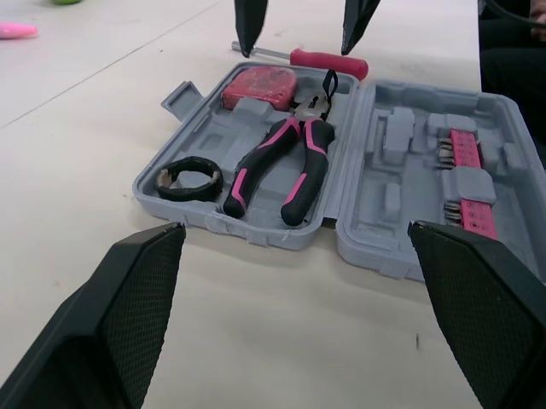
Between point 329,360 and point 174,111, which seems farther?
point 174,111

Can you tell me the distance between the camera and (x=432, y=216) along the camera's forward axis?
0.655ft

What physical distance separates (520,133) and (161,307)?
280 mm

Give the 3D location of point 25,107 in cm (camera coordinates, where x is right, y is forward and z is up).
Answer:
(-23.8, 32.0, 9.3)

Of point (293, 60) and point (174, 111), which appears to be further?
point (293, 60)

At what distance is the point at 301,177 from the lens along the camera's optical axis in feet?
0.676

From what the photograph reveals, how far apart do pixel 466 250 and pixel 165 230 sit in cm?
7.2

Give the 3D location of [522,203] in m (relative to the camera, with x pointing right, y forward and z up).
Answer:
(0.157, 0.208, 0.001)

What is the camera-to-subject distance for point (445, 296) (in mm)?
82

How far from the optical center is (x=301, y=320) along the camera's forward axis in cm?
16.1

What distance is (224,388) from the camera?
0.139 meters

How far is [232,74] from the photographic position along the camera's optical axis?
314mm

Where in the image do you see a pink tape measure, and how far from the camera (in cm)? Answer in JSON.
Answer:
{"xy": [258, 87], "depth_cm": 28.8}

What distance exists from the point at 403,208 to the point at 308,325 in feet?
0.312

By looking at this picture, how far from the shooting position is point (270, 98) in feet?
0.914

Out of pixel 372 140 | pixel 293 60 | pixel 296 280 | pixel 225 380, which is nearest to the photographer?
pixel 225 380

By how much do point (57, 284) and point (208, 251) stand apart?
8.1 cm

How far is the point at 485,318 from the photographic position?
0.067 metres
